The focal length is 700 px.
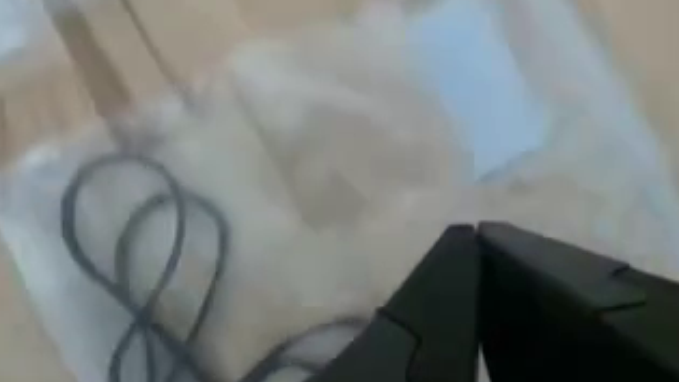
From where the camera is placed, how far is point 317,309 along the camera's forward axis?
0.177 metres

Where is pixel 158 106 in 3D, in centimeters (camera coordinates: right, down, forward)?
(-4.5, -2.1, 17.9)

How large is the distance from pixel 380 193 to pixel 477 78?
3.9 centimetres

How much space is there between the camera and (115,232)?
0.586 feet

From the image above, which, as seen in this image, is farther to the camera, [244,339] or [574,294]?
[244,339]

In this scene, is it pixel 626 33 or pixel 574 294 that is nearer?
pixel 574 294

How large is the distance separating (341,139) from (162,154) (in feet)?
0.146

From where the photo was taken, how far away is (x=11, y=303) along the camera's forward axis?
179 millimetres

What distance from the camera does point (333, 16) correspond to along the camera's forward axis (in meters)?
0.178

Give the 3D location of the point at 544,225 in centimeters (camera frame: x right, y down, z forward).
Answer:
(5.3, 0.9, 17.6)

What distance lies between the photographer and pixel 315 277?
0.177m

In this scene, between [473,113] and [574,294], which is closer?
[574,294]

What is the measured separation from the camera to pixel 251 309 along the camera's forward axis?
177mm

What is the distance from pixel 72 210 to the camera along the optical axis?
179 mm

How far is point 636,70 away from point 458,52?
48 mm

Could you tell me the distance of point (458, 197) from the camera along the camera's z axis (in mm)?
176

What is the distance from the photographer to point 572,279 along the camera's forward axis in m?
0.077

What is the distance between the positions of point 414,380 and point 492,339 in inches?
0.91

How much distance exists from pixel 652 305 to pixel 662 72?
5.16 inches

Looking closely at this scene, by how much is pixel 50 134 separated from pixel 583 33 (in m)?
0.138

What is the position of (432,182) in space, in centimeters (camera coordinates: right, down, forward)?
(2.4, -0.2, 17.7)
